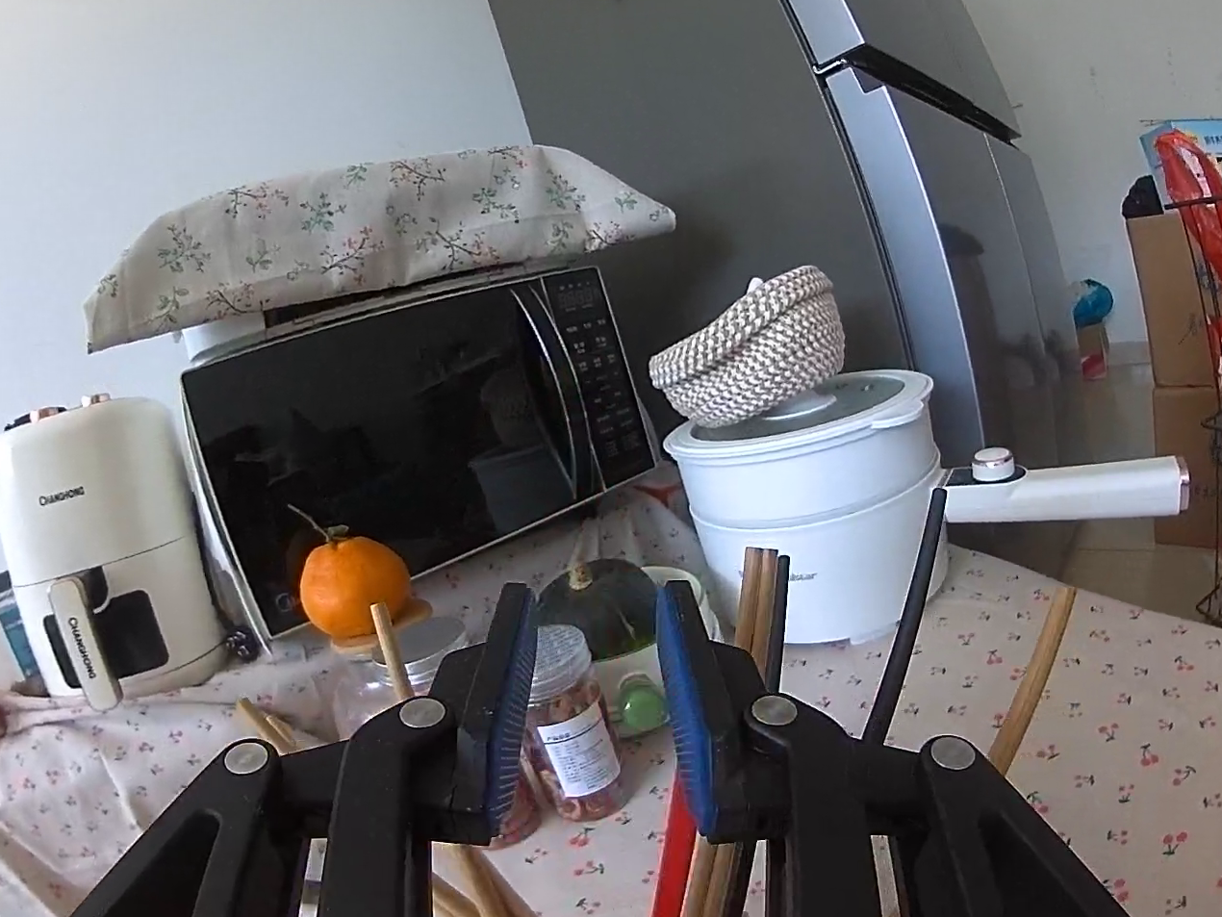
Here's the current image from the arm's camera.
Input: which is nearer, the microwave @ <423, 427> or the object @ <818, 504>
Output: object @ <818, 504>
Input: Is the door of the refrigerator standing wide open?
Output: No, the refrigerator is not standing wide open.
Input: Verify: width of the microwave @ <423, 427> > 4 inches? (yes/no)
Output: yes
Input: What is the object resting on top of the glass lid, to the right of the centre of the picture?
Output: It is a woven basket with a grey and white pattern.
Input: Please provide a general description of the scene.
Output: The photograph shows a table covered with a cherry-patterned cloth, on which several kitchen appliances, an orange fruit, jars and chopsticks are arranged. A large grey refrigerator and some cardboard boxes stand in the background. The black jaws of a gripper, with blue inner pads, extend into view from the bottom.
